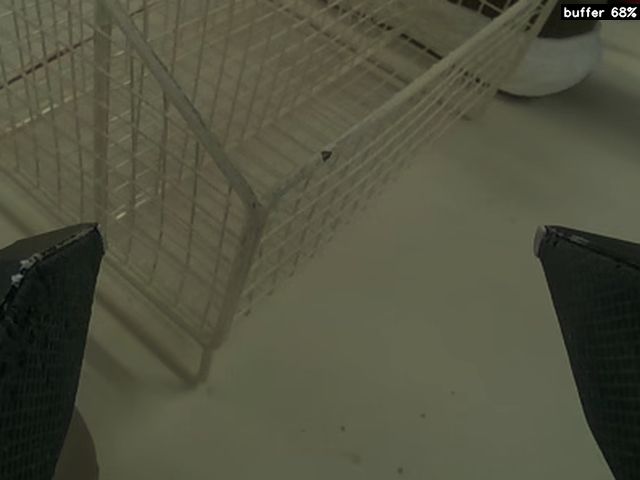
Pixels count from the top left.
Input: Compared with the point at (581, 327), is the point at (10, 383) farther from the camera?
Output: nope
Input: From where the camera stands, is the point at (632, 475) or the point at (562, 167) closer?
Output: the point at (632, 475)
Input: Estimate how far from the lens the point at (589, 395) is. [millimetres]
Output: 92 mm
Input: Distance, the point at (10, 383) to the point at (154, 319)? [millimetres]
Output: 196 mm
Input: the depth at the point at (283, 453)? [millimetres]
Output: 235 mm
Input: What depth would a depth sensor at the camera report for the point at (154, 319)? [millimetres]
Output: 257 mm
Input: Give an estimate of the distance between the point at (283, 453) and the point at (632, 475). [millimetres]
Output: 169 mm
